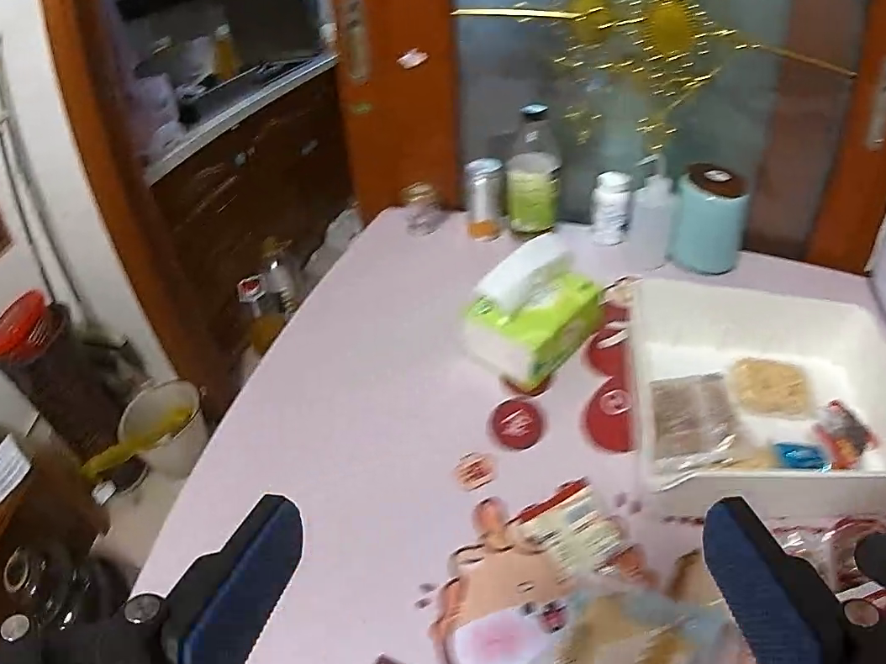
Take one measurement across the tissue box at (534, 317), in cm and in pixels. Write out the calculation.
Physical size ~ 14.2 cm
Endpoints: (484, 363), (581, 276)
Size in the image = sqrt((581 - 484)**2 + (363 - 276)**2) = 130 px
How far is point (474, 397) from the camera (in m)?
0.53
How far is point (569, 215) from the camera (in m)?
0.81
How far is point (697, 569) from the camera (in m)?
0.37
